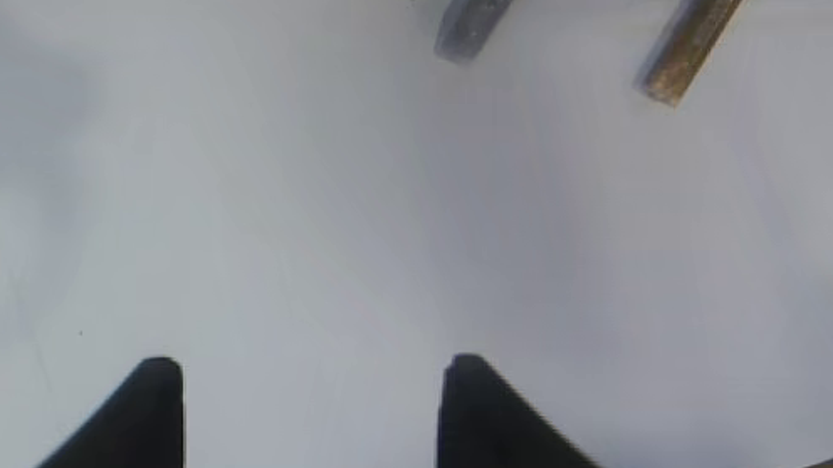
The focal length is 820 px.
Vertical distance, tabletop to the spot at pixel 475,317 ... 0.0 centimetres
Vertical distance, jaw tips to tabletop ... 18.8 centimetres
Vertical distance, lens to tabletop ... 30.5 centimetres
